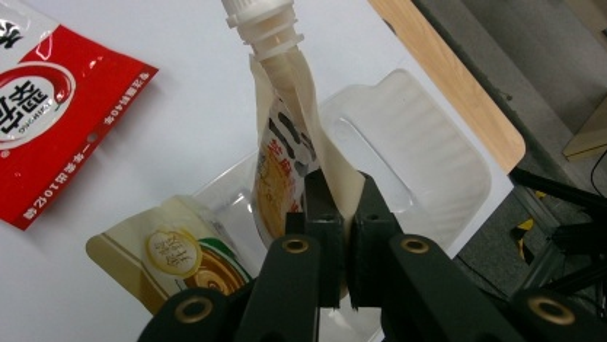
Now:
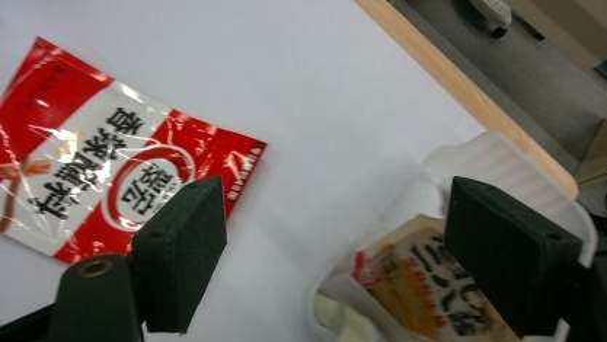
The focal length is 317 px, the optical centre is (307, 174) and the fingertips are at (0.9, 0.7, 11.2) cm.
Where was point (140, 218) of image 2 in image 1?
[4, 136]
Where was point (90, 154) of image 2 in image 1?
out of view
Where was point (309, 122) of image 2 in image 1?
[219, 52]
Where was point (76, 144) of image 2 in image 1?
out of view
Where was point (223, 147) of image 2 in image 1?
[109, 70]
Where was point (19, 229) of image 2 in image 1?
out of view
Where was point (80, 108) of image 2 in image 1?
out of view
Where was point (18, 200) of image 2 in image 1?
out of view
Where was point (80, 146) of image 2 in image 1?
out of view
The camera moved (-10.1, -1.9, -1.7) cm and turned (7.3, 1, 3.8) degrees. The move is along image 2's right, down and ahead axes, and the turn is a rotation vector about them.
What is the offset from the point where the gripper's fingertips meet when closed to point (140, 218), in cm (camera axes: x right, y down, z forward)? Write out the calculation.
Match in image 1: (4, 136)
Lens distortion: small
Without the rotation = (4, 136) rotated by (-7.3, -1, -3.8) degrees = (-6, 197)
Shift in x = -6 - 140 = -146 px
Pixels from centre = -6 - 307 = -313 px
Depth = (focal length * move right - pixels from centre * move ahead) / shift = (317 * (-10.1) - (-313) * (-1.7)) / (-146) = (-3201.7 - 532.1) / (-146) = -3733.8 / (-146) = 25.6 cm
Right of the camera = (x - centre x) * depth / focal length = (140 - 307) * 25.6 / 317 = -13.5 cm
Down from the camera = (y - centre y) * depth / focal length = (218 - 174) * 25.6 / 317 = 3.6 cm
From the fingertips = (right, down, depth) - fingertips = (-13.5, 3.6, 25.6) - (0.9, 0.7, 11.2) = (-14.4, 2.9, 14.4) cm
Between the fingers? no
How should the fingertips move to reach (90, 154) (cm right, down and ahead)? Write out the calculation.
Match in image 1: out of view, so can't triangulate
Estimated depth: about 26.2 cm
Right of the camera: about -18.1 cm
Down from the camera: about -1.6 cm
From the fingertips = (right, down, depth) - fingertips = (-18.1, -1.6, 26.2) - (0.9, 0.7, 11.2) = (-19.0, -2.3, 15.0) cm
Between the fingers? no
